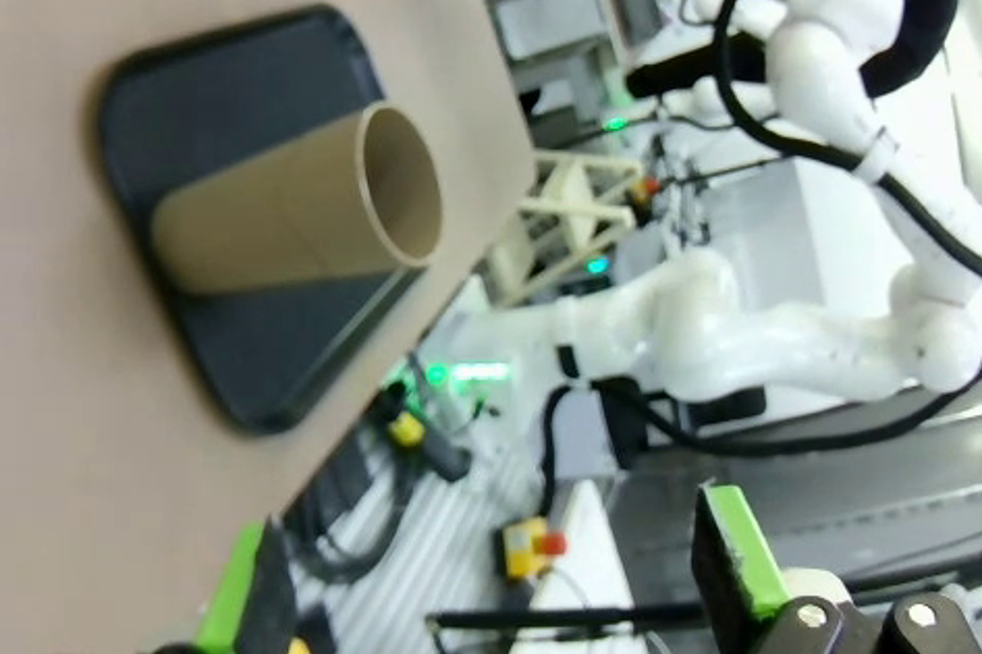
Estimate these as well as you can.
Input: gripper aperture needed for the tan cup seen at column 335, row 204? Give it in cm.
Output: 7
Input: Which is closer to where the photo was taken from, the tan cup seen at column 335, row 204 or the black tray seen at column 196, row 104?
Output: tan cup
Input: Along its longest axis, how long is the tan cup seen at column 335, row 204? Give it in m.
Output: 0.17
